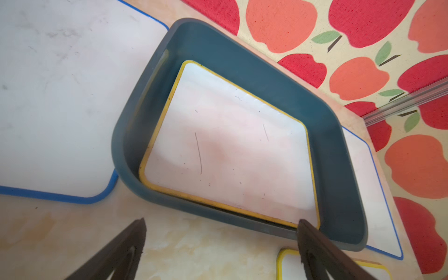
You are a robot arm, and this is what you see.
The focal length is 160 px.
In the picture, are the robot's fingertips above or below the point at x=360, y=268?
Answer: In the picture, the robot's fingertips are above the point at x=360, y=268.
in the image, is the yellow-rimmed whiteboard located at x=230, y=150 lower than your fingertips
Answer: No.
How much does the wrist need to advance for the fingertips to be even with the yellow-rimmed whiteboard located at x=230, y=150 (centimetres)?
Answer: Looking down the gripper's axis, the fingertips are behind the yellow-rimmed whiteboard located at x=230, y=150 by 14.3 cm.
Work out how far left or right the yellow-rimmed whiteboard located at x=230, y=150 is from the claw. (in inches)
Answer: The TCP must translate sideways to align with the yellow-rimmed whiteboard located at x=230, y=150, by 0.5 in to the right.
